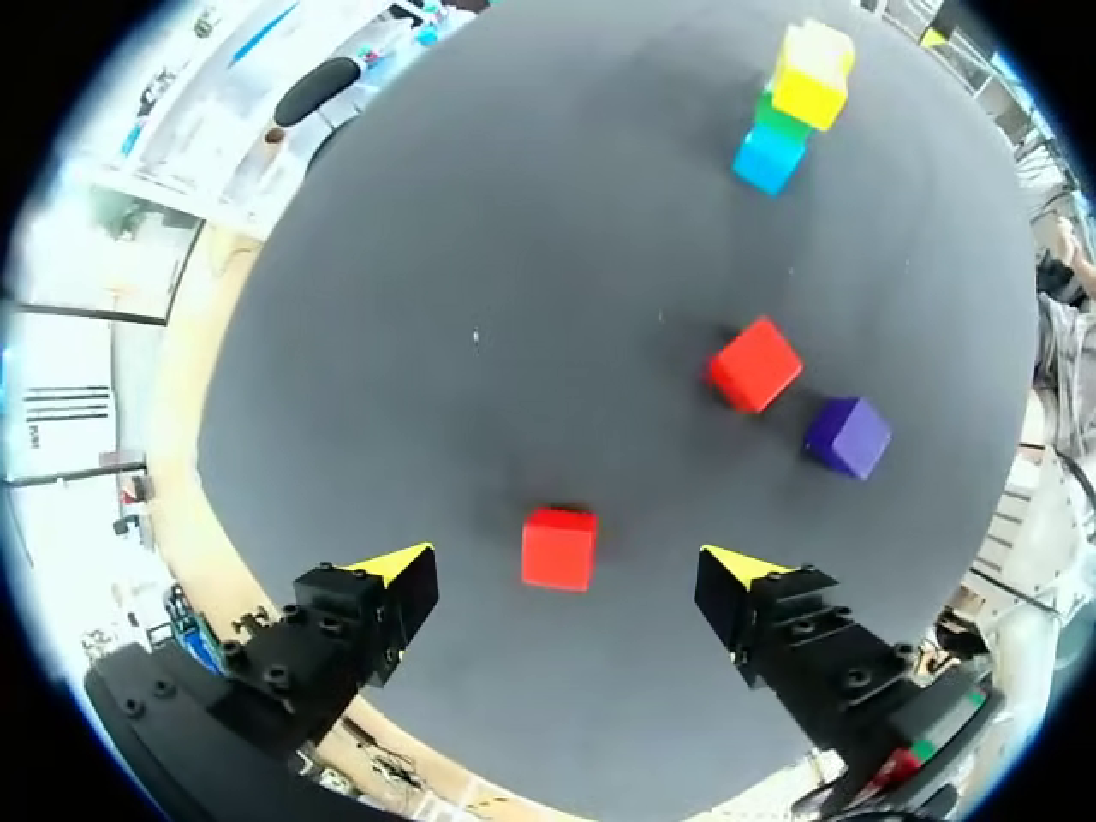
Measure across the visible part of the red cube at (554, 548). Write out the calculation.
True size ≈ 3.1 cm
Opposite edges: (523, 546), (593, 552)
Size in the image = sqrt((593 - 523)^2 + (552 - 546)^2) = 70 px
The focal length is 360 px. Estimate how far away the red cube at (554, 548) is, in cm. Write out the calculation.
Distance from the camera = focal length * true size / size in the image = 360 * 3.1 / 70 = 15.9 cm
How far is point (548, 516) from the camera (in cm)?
16.9
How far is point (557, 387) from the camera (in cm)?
17.9
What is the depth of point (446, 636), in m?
0.196
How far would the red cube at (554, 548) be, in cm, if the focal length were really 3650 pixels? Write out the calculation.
Distance from the camera = focal length * true size / size in the image = 3650 * 3.1 / 70 = 161.6 cm
